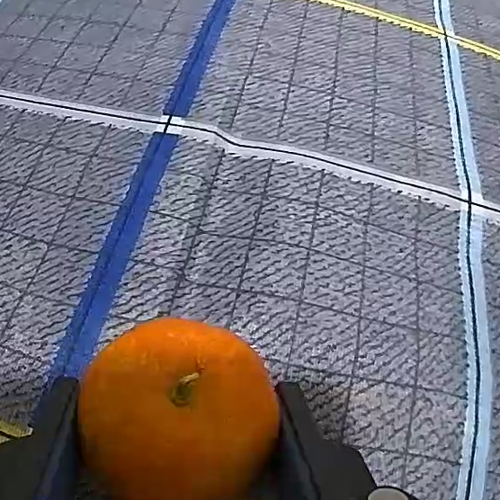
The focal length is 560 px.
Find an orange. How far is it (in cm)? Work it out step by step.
Position in the image: (174, 399)
Edges: (77, 417), (278, 417)
Size in pixels = 278 − 77 = 201 px
Physical size ≈ 3.8 cm
Distance from the camera = focal length × physical size ÷ size in pixels = 560 × 3.8 ÷ 201 = 10.6 cm
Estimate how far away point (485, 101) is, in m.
0.195
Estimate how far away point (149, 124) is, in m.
0.179
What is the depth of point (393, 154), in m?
0.175
